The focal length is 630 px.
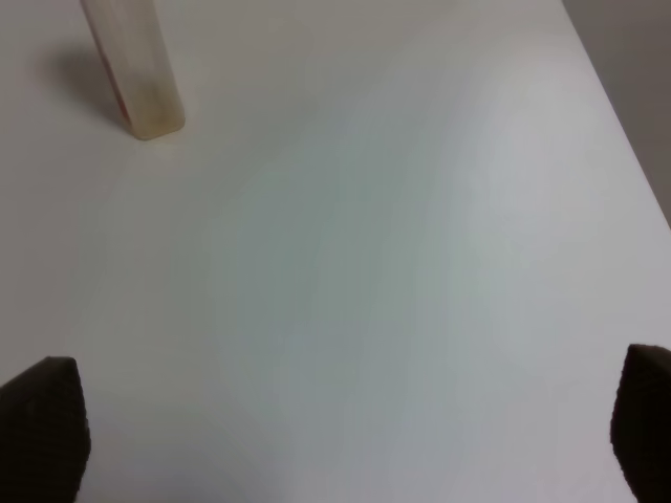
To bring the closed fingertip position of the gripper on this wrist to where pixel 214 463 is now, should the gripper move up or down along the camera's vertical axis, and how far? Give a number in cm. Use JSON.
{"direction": "down", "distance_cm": 8.6}

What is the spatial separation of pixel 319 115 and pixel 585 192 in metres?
0.220

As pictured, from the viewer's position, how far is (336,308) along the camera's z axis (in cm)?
41.8

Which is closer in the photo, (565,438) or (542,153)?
(565,438)

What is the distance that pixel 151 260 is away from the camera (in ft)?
1.428

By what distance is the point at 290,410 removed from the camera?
376mm

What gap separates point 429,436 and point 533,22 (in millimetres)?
434

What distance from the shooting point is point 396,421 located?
37.3cm

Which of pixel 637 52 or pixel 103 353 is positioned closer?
pixel 103 353

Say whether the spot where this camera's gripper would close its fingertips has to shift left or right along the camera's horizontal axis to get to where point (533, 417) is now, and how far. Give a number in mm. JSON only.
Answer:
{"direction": "right", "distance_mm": 114}

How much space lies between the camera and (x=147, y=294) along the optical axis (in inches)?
16.51

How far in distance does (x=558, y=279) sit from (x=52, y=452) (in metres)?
0.388

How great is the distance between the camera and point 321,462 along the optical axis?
14.10 inches

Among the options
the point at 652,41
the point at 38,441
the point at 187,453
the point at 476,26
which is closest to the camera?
the point at 38,441

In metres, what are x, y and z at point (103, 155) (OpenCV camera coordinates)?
(-0.178, -0.077, 0.493)

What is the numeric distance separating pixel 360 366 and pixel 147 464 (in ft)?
0.443

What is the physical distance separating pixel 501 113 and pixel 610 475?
30.2cm

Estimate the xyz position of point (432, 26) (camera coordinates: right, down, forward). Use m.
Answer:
(0.095, -0.218, 0.607)

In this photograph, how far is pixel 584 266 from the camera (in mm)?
444

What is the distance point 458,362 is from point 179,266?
19.6cm

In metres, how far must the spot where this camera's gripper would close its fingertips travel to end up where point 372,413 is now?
0.265

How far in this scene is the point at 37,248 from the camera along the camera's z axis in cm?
43.8

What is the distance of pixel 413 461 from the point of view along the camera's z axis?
0.360 meters

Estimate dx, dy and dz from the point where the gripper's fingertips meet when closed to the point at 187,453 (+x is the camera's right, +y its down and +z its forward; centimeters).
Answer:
(-8.7, 8.1, 23.9)

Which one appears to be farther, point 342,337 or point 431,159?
point 431,159

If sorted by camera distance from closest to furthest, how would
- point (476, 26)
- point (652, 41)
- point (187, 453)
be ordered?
point (187, 453) → point (476, 26) → point (652, 41)

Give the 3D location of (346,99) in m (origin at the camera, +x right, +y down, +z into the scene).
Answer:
(0.011, -0.134, 0.542)
